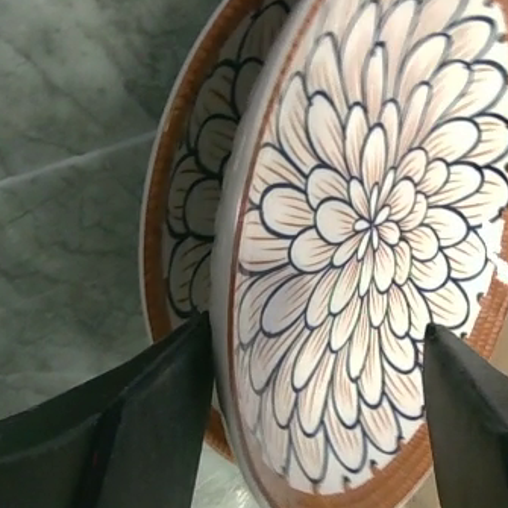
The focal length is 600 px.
the petal plate at (384,199) distance along gripper axis	7.6 cm
the petal plate at (384,199) lateral position vs fingertips	right 2.0 cm
